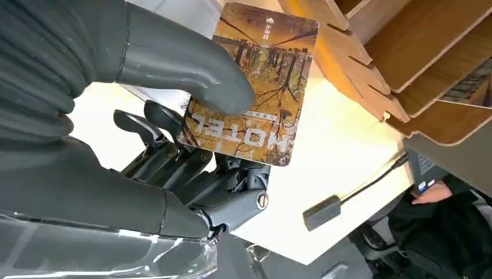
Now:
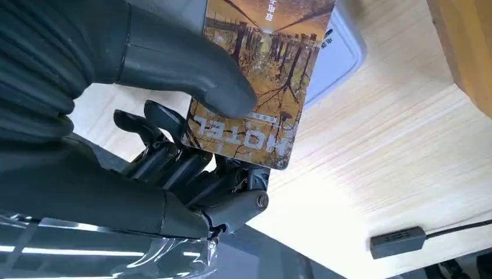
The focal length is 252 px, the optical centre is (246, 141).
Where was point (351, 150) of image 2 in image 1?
hidden
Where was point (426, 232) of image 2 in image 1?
[340, 199]
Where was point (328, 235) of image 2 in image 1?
[269, 217]
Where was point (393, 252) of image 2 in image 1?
[320, 221]
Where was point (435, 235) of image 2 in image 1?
[347, 199]
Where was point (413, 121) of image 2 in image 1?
[307, 107]
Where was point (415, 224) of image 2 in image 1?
[332, 194]
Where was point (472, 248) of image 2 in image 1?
[374, 206]
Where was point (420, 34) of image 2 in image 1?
hidden
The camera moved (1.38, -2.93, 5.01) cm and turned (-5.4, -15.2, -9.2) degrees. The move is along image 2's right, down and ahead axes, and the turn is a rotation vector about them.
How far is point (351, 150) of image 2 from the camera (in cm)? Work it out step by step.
Match in image 1: hidden, so can't triangulate
Estimated depth: about 21.1 cm
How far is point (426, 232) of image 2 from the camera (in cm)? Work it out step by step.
Match in image 1: (340, 199)
Lens distortion: small
Corrected for the turn = (340, 199) rotated by (5.4, 15.2, 9.2) degrees = (413, 203)
Parallax in y = 203 - 232 = -29 px
Pixels from centre = 203 - 141 = 62 px
Depth = (focal length * move down - pixels from centre * move ahead) / parallax = (252 * (-2.93) - 62 * 5.01) / (-29) = (-738.36 - 310.62) / (-29) = -1048.98 / (-29) = 36.2 cm
